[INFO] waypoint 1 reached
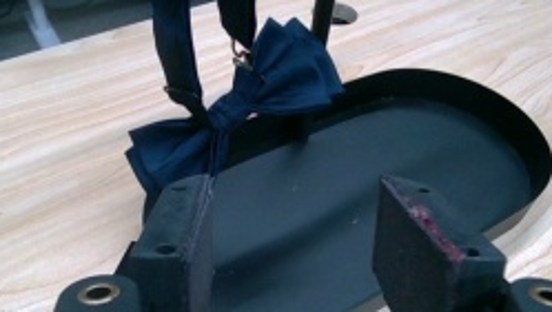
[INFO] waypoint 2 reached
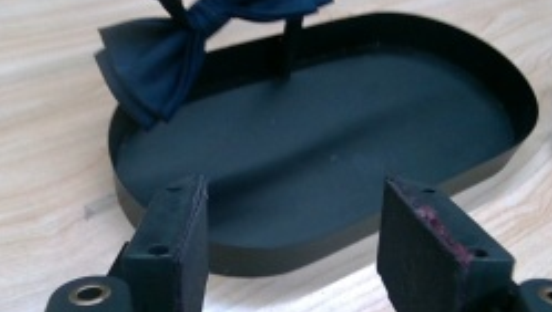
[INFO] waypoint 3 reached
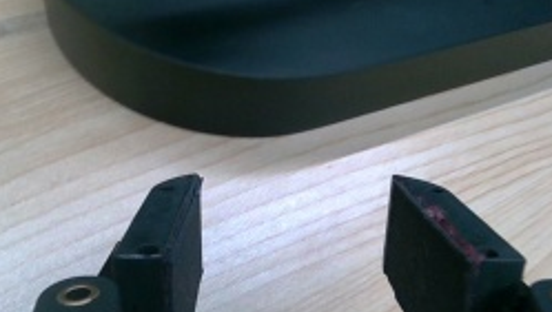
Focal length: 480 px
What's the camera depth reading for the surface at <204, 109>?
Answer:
It's roughly 6.2 inches from the lens.
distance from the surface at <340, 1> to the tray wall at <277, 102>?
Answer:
Just about 3.6 inches.
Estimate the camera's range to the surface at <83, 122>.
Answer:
Somewhere near 6.3 inches.
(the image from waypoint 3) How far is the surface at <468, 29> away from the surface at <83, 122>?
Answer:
Around 7.1 inches.
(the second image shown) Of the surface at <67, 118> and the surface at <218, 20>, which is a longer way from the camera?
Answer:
My answer is the surface at <67, 118>.
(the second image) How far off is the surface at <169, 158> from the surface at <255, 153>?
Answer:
I'd say 2.1 inches.
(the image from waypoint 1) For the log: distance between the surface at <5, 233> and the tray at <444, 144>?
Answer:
Looks like 12.7 inches.
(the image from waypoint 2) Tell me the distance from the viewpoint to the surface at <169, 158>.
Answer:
I'd estimate 11.4 inches.
